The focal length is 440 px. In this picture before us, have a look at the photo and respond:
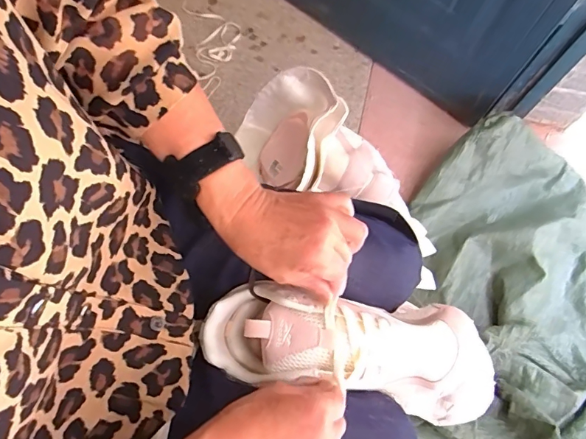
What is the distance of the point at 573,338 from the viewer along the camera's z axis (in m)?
0.884

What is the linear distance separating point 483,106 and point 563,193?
0.855 ft

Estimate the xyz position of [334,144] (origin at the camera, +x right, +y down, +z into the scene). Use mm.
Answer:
(66, -119, 697)

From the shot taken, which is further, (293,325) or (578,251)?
(578,251)

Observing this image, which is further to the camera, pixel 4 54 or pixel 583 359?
pixel 583 359

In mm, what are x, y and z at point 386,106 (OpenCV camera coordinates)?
(231, -279, 1085)

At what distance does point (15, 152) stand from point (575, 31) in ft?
3.123

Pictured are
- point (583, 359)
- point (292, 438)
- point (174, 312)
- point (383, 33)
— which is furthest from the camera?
point (383, 33)

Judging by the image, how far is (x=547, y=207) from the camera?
930mm

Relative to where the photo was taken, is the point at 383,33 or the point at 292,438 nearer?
the point at 292,438

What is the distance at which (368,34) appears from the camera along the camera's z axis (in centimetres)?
108.0

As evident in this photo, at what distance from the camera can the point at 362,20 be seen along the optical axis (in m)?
1.057

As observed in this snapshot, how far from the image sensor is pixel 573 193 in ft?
3.106

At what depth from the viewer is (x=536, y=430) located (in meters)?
0.767

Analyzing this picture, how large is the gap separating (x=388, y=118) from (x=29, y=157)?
97.2 cm

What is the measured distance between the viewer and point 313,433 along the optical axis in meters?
0.293

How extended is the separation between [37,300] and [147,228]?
5.96 inches

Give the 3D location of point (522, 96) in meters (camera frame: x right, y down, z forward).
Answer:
(0.509, -0.274, 0.978)

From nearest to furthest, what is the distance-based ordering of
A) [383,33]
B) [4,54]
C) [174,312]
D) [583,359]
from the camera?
[4,54], [174,312], [583,359], [383,33]

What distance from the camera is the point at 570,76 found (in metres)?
0.938

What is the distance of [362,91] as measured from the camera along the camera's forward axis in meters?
1.083

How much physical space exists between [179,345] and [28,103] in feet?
0.760

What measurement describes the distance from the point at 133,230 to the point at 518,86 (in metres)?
0.926
